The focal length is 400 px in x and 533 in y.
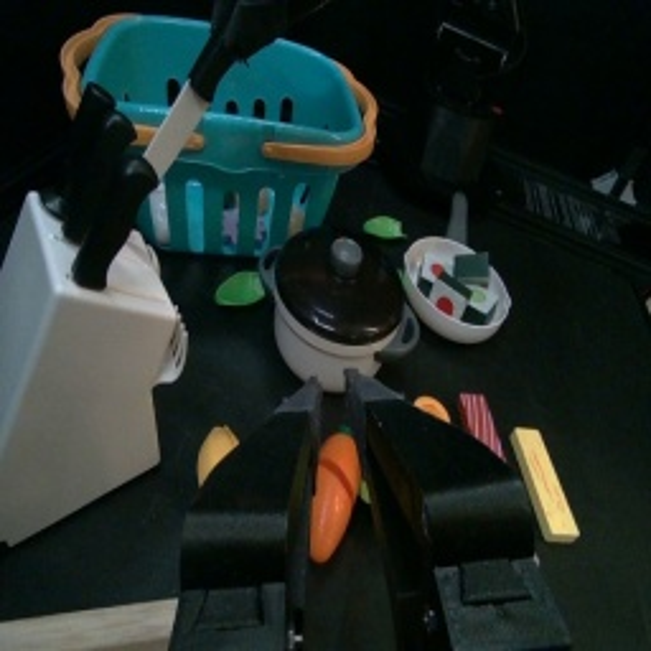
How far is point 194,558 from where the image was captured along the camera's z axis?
69 mm

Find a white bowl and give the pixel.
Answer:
(459, 280)

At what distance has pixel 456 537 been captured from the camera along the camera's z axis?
0.070 metres

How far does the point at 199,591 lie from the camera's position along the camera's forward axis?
69 millimetres

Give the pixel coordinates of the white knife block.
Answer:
(77, 331)

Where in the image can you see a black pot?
(339, 296)

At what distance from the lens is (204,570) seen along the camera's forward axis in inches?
2.71

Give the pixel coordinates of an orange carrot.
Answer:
(331, 499)

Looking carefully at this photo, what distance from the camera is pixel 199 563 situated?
69 mm

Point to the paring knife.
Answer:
(166,141)

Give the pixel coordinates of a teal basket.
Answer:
(227, 141)

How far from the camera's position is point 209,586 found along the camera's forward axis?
0.069 m
